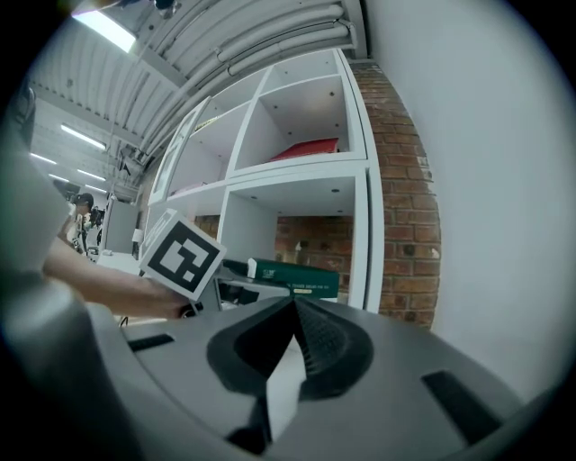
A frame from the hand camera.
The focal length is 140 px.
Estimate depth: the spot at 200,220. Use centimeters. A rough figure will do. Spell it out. Eighty-one centimetres.
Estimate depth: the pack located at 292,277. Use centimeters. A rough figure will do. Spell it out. Twenty centimetres.
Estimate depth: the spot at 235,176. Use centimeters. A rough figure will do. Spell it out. Twenty-eight centimetres.
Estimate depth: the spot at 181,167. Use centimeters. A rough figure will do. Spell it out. Forty-eight centimetres.
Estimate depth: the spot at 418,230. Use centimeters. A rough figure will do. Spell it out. Thirty-seven centimetres.
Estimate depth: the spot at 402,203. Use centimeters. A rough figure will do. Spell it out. Forty-one centimetres.
